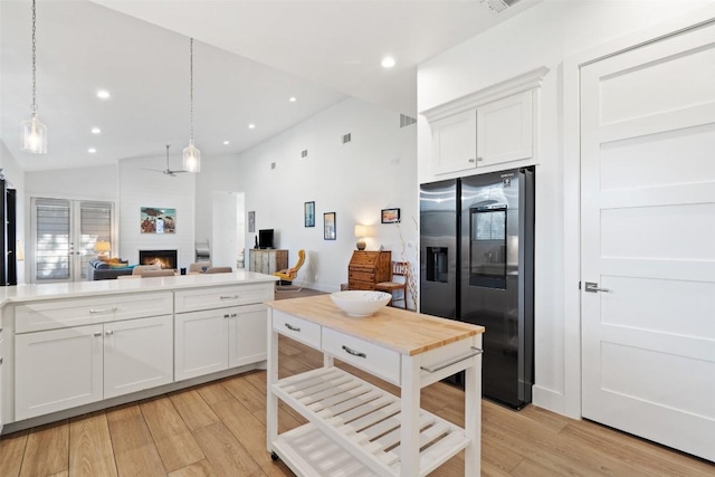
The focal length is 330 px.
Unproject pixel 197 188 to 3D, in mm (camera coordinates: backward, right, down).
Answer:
(-10578, -5157, -1617)

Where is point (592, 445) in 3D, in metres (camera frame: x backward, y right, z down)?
(-2.01, 1.44, 1.27)

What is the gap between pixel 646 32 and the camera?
2.01 m

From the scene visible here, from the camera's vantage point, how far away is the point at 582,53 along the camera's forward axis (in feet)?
7.47

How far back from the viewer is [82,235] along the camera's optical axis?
9.08m

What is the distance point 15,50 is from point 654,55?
5.91 m

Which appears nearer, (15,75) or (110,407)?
(110,407)

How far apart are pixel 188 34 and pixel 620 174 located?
3620 millimetres

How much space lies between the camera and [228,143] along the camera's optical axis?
9750mm

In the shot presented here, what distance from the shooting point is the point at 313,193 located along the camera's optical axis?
822 centimetres

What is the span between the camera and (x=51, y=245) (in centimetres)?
873

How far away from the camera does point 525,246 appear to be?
249cm

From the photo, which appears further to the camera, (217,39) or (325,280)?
(325,280)

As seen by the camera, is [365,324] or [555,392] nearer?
[365,324]

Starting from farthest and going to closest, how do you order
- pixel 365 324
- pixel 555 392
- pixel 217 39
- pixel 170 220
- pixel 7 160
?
1. pixel 170 220
2. pixel 7 160
3. pixel 217 39
4. pixel 555 392
5. pixel 365 324

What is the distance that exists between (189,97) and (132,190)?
5.23 metres

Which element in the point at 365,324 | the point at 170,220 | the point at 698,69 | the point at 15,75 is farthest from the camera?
the point at 170,220

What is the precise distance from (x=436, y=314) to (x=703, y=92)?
90.5 inches

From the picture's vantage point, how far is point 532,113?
2.55m

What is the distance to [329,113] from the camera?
7.74 metres

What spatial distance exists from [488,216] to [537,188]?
0.41 metres

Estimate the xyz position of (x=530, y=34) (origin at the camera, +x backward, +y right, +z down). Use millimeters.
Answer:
(-2578, 1353, -1603)

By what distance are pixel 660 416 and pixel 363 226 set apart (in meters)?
5.17
